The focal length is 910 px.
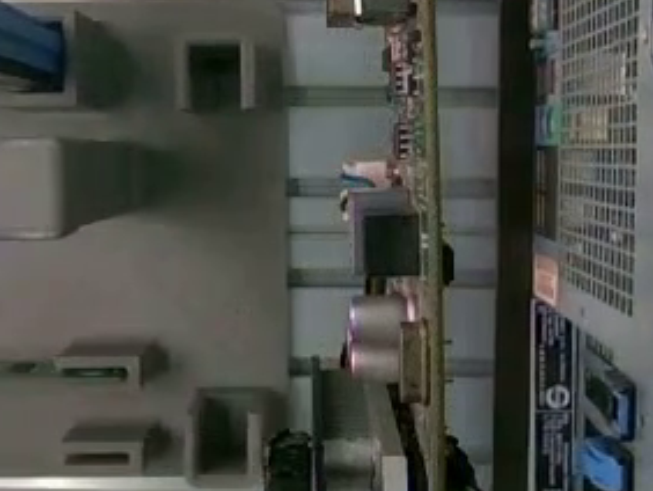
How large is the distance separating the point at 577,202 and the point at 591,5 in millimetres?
68

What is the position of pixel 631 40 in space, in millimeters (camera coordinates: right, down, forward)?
(88, -59, 259)

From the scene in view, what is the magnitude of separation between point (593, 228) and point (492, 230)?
0.10 metres

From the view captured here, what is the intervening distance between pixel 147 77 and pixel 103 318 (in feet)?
0.35

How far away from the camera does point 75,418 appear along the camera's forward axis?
40.6cm

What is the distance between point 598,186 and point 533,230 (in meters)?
0.09

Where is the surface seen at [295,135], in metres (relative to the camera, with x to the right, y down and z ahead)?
(-0.014, -0.049, 0.400)

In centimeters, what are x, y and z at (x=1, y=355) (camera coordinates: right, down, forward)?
(-14.4, 4.8, 40.4)

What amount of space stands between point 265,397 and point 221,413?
0.78 inches

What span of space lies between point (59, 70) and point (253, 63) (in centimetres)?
7.6

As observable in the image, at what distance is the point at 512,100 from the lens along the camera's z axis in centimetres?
37.8

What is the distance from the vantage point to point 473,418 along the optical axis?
0.41m

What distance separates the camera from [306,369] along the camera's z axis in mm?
409

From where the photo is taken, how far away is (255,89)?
0.35 m

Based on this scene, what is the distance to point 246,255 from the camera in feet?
1.31

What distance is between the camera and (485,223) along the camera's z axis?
0.40 meters

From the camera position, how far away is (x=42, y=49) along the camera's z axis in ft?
1.10

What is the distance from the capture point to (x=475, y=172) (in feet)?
1.31
